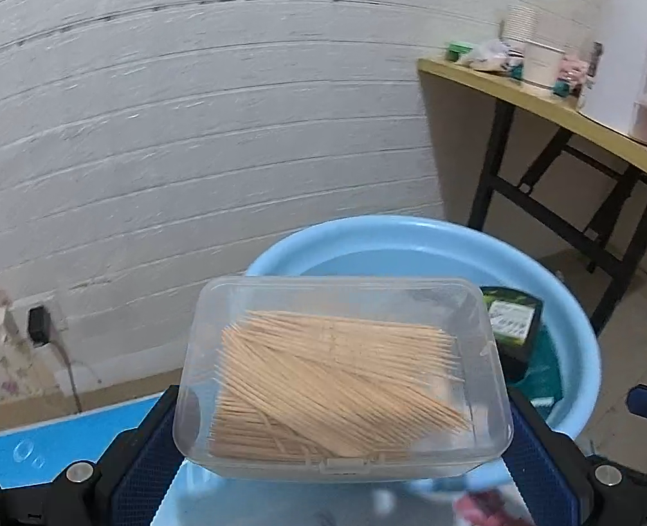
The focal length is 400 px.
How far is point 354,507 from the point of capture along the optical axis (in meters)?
0.226

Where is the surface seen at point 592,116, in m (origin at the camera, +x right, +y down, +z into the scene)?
(0.353, -0.201, 0.409)

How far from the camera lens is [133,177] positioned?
0.618m

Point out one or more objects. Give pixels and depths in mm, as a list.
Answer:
- white kettle [634,56]: 327 mm
- yellow side table [597,126]: 401 mm
- blue basin [570,326]: 249 mm

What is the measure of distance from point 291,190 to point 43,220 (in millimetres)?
482

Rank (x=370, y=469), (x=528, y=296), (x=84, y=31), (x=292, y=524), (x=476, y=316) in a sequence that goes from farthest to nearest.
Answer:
(x=84, y=31)
(x=528, y=296)
(x=292, y=524)
(x=476, y=316)
(x=370, y=469)

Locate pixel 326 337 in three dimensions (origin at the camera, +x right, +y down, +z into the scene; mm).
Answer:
(1, 21, 112)

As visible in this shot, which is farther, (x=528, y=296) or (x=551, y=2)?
(x=551, y=2)

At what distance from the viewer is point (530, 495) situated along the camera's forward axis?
7.3 cm

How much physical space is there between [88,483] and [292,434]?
52mm

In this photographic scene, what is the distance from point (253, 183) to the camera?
725 millimetres

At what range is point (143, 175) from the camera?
0.624m

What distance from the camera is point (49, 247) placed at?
0.605 m

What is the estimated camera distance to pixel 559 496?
61 millimetres

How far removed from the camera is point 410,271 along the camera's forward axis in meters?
0.356

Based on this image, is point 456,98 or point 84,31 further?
point 456,98

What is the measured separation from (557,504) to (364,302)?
0.079 meters

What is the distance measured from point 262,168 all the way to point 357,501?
60.5 centimetres
